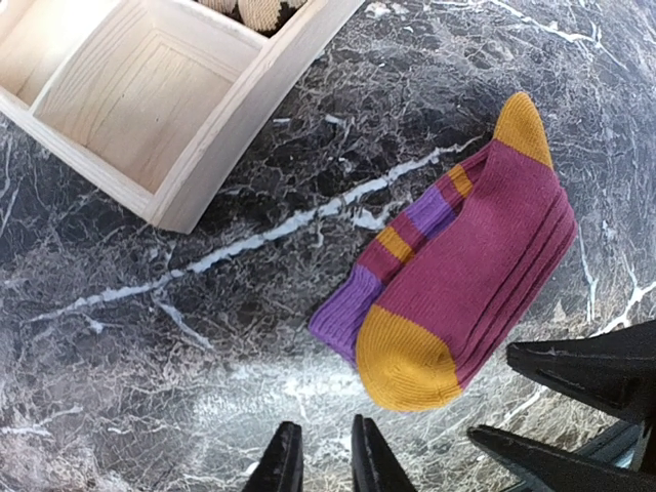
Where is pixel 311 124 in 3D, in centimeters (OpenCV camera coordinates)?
(-0.4, -6.2, 17.2)

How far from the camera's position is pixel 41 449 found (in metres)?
0.148

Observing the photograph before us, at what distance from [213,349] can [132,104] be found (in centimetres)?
13.4

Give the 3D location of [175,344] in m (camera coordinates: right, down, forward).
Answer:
(-0.072, 0.049, 0.162)

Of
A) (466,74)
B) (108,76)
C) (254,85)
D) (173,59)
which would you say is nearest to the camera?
(254,85)

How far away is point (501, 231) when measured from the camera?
6.49 inches

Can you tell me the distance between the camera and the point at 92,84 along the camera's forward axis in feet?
0.423

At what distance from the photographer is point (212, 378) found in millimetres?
164

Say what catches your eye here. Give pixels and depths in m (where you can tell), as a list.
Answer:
- wooden box (256,108)
- dark marble table (133,339): 0.159 m

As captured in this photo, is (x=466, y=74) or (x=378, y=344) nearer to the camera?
(x=378, y=344)

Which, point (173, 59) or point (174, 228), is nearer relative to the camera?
point (174, 228)

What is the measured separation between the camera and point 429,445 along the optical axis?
179 millimetres

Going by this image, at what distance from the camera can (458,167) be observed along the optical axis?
177 mm

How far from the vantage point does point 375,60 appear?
0.177 meters

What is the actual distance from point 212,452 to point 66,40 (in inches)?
10.09

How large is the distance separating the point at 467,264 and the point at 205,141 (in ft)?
0.428

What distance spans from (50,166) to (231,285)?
12.5cm

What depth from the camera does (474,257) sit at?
163 millimetres
